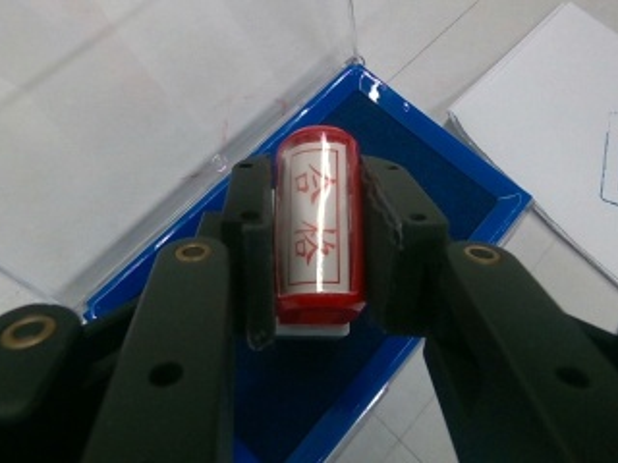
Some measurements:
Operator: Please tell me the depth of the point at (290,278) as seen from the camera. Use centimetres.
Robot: 10.0
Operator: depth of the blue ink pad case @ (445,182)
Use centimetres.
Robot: 15.1
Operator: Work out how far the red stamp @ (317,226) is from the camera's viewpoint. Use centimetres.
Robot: 10.2
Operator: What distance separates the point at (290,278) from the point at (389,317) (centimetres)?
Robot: 2.4
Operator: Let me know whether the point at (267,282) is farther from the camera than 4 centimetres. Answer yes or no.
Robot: Yes.
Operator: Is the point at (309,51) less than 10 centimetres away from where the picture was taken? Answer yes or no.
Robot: No.
